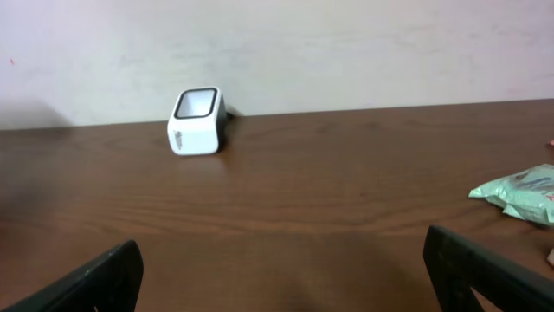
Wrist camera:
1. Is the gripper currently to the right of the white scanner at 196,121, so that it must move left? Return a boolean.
True
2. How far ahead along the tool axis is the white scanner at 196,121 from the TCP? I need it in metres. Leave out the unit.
0.38
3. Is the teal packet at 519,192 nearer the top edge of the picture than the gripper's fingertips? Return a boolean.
True
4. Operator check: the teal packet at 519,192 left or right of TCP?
right
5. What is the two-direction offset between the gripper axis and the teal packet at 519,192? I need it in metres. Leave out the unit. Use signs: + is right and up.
[0.26, -0.09]
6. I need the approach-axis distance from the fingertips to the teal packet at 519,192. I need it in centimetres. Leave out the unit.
18
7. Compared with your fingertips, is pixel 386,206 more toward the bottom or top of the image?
Top
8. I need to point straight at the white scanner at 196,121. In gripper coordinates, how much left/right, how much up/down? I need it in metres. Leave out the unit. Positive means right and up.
[-0.13, -0.07]
